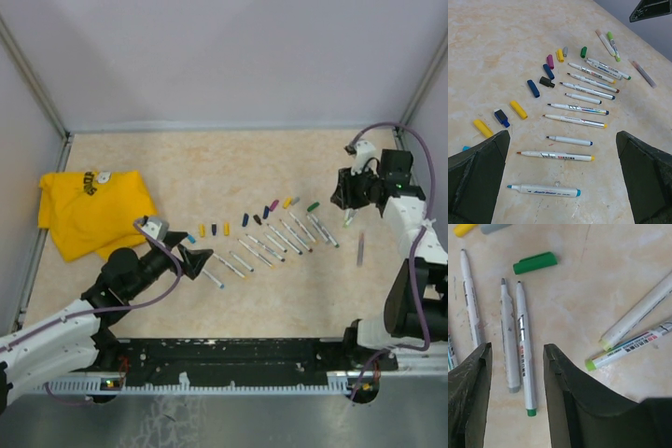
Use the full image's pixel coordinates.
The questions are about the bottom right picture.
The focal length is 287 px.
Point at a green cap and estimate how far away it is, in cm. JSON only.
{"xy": [535, 262], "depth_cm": 27.2}
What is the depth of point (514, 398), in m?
0.285
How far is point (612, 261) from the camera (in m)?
0.270
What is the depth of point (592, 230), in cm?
27.2
